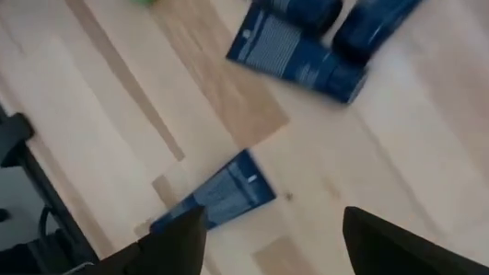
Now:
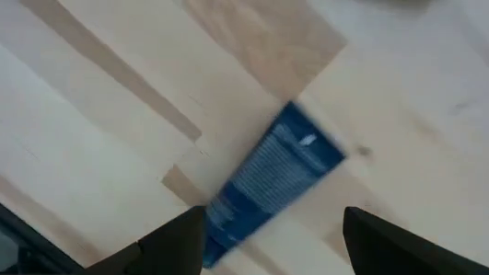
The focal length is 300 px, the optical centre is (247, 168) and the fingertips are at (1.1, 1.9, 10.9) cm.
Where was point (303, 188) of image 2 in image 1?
[241, 211]
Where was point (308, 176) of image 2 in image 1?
[247, 204]
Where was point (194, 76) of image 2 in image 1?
[188, 118]
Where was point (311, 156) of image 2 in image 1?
[251, 191]
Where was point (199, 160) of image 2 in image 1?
[180, 175]
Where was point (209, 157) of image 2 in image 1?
[185, 175]
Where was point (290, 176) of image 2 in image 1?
[233, 200]
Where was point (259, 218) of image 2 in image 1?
[207, 224]
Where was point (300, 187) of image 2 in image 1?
[239, 209]
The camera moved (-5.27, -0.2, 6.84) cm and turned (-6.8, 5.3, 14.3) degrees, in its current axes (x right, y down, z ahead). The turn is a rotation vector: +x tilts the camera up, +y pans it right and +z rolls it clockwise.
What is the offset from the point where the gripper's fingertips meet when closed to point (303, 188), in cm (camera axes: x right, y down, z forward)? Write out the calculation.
Match in image 1: (241, 211)
Lens distortion: small
With the camera's turn undone = (241, 211) rotated by (6.8, -5.3, -14.3) degrees = (220, 179)
Disparity in x = 220 - 303 = -83 px
Pixels from centre = 220 - 247 = -27 px
Depth = (focal length * move right - pixels from centre * move ahead) / disparity = (300 * (-5.27) - (-27) * 6.84) / (-83) = (-1581 - (-184.68)) / (-83) = -1396.32 / (-83) = 16.8 cm
Right of the camera = (x - centre x) * depth / focal length = (303 - 247) * 16.8 / 300 = 3.1 cm
Down from the camera = (y - centre y) * depth / focal length = (188 - 168) * 16.8 / 300 = 1.1 cm
Offset = (right, down, depth) - fingertips = (3.1, 1.1, 16.8) - (1.1, 1.9, 10.9) = (2.0, -0.8, 5.9) cm
Would the fingertips close on that exact spot? no
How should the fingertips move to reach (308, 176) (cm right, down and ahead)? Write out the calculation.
Match in image 1: (247, 204)
Lens distortion: small
With the camera's turn undone = (247, 204) rotated by (6.8, -5.3, -14.3) degrees = (224, 171)
Disparity in x = 224 - 308 = -84 px
Pixels from centre = 224 - 247 = -23 px
Depth = (focal length * move right - pixels from centre * move ahead) / disparity = (300 * (-5.27) - (-23) * 6.84) / (-84) = (-1581 - (-157.32)) / (-84) = -1423.68 / (-84) = 16.9 cm
Right of the camera = (x - centre x) * depth / focal length = (308 - 247) * 16.9 / 300 = 3.4 cm
Down from the camera = (y - centre y) * depth / focal length = (176 - 168) * 16.9 / 300 = 0.5 cm
Offset = (right, down, depth) - fingertips = (3.4, 0.5, 16.9) - (1.1, 1.9, 10.9) = (2.3, -1.4, 6.0) cm
Would the fingertips close on that exact spot? no
